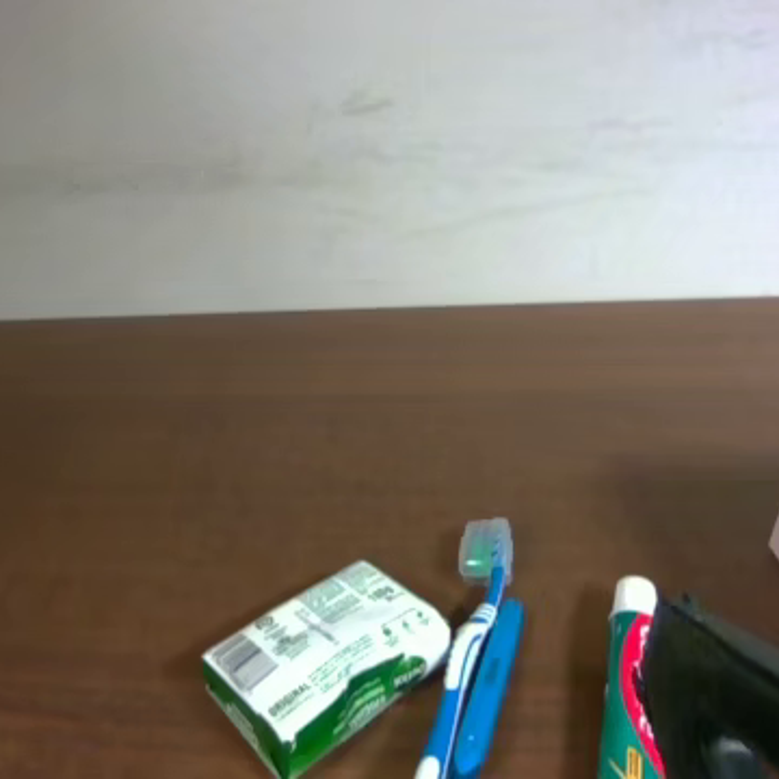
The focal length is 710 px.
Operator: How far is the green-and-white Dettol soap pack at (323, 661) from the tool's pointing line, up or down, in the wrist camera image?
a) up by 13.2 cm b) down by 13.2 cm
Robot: b)
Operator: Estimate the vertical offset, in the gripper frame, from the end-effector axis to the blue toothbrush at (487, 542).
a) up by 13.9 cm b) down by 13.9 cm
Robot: b)
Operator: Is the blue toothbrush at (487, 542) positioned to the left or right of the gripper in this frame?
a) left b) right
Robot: b)
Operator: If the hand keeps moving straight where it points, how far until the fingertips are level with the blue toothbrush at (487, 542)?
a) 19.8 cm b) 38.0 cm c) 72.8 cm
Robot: a)
